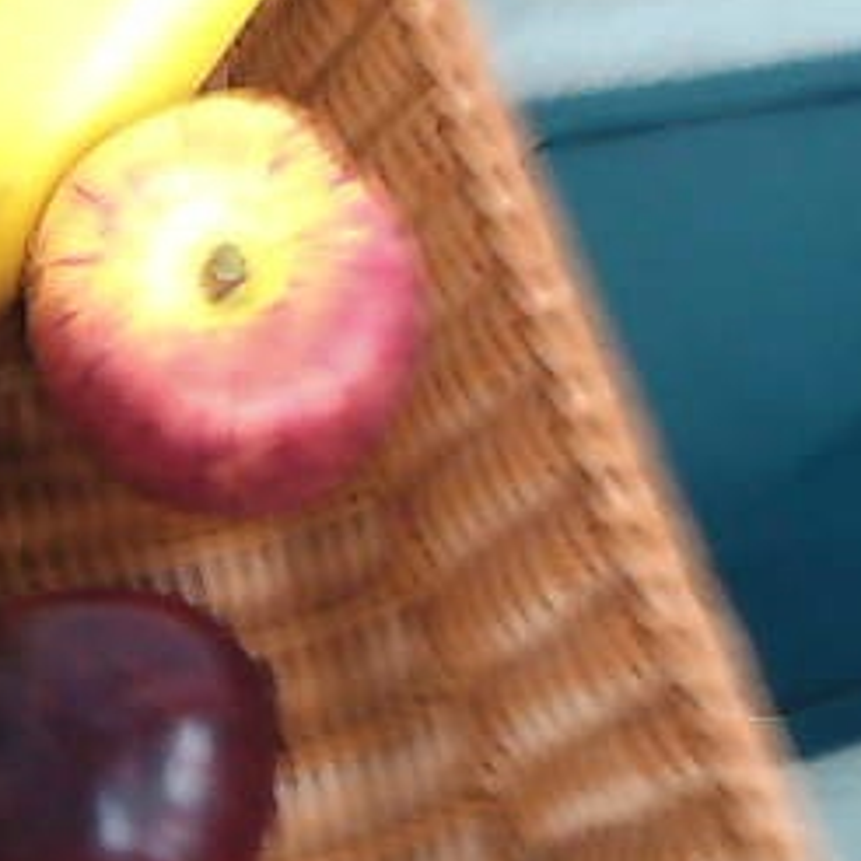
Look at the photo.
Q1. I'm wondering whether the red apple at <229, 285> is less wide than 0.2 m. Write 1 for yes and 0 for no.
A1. 1

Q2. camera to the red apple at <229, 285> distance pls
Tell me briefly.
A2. 0.264 m.

